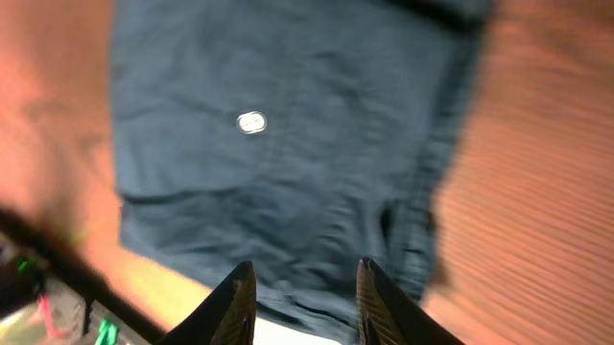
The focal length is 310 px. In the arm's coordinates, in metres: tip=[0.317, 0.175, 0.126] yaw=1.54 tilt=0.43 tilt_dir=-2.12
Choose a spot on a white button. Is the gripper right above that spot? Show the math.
White button: pixel (252, 120)
Where the gripper would land: (377, 181)
Gap right in the picture ≈ -0.099 m
Gap up in the picture ≈ 0.040 m
Picture right, in the arm's axes = (cos(yaw), sin(yaw)) = (cos(1.54), sin(1.54)) = (0.031, 1.000)
Picture up, in the arm's axes = (-sin(yaw), cos(yaw)) = (-1.000, 0.031)
Move = gap right × picture right + gap up × picture up = -0.099 × (0.031, 1.000) + 0.040 × (-1.000, 0.031) = (-0.043, -0.098) m
New position = tip + move = (0.317, 0.175) + (-0.043, -0.098) = (0.274, 0.077) m
Distance to move = √((-0.043)² + (-0.098)²) = 0.107 m
Lined up (within 0.02 m)? 0.107 ≥ 0.02, so no
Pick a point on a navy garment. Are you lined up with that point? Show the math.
Navy garment: pixel (299, 196)
Where the gripper would land: (377, 181)
Gap right in the picture ≈ -0.059 m
Gap up in the picture ≈ -0.019 m
Picture right, in the arm's axes = (cos(yaw), sin(yaw)) = (cos(1.54), sin(1.54)) = (0.031, 1.000)
Picture up, in the arm's axes = (-sin(yaw), cos(yaw)) = (-1.000, 0.031)
Move = gap right × picture right + gap up × picture up = -0.059 × (0.031, 1.000) + (-0.019) × (-1.000, 0.031) = (0.017, -0.060) m
New position = tip + move = (0.317, 0.175) + (0.017, -0.060) = (0.334, 0.115) m
Distance to move = √(0.017² + (-0.060)²) = 0.062 m
Lined up (within 0.02 m)? 0.062 ≥ 0.02, so no
